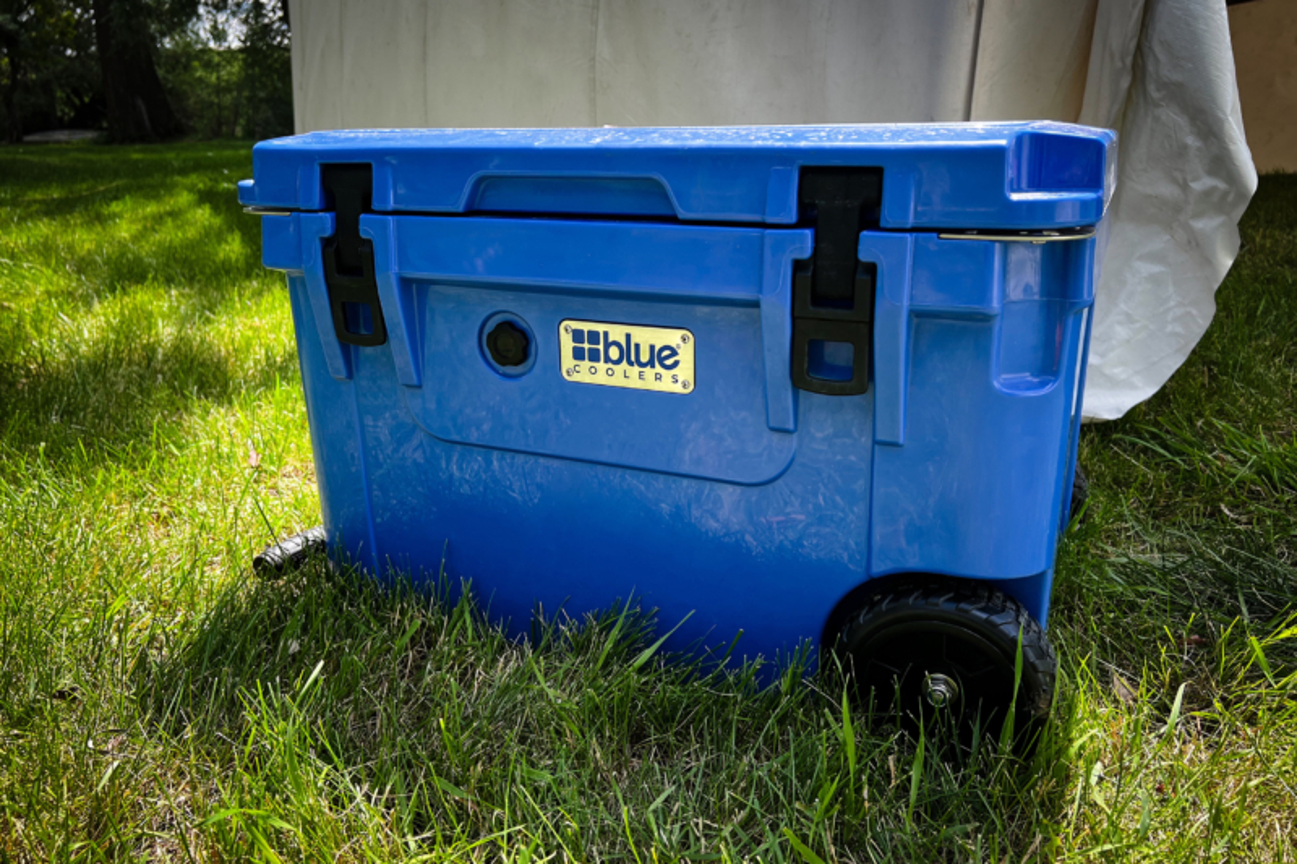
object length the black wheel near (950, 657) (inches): 6.7
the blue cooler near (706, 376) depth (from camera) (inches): 35.4
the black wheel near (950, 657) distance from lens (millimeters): 898
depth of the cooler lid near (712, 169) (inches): 33.1
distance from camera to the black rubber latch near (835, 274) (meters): 0.827
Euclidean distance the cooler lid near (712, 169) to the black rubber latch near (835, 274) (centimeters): 11.9
